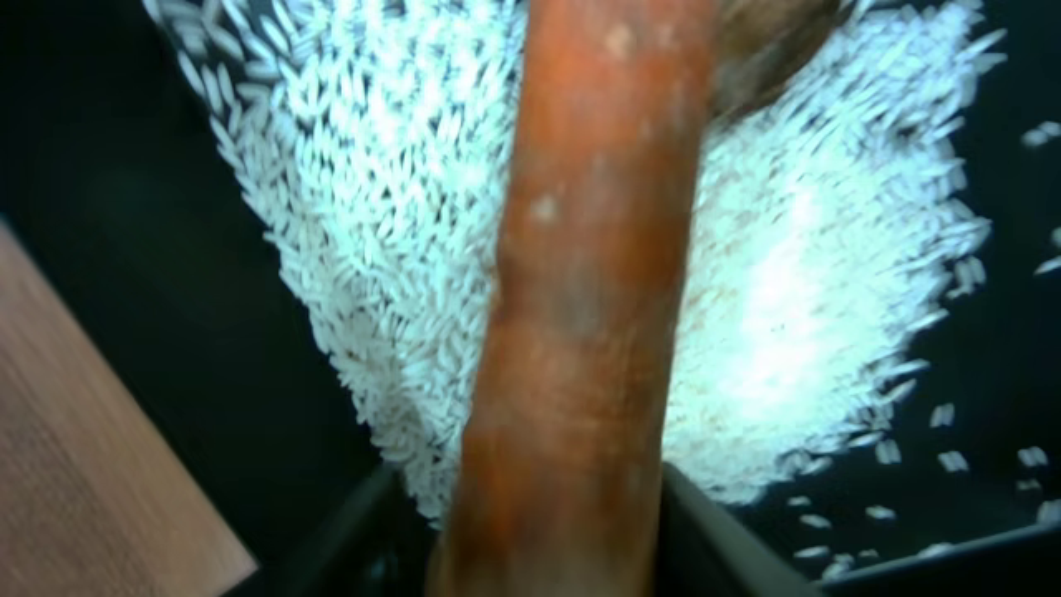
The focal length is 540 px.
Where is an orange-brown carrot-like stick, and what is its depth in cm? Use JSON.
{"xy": [551, 524], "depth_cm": 7.5}
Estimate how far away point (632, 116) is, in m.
0.073
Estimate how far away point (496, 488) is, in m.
0.078
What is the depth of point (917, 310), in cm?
11.7
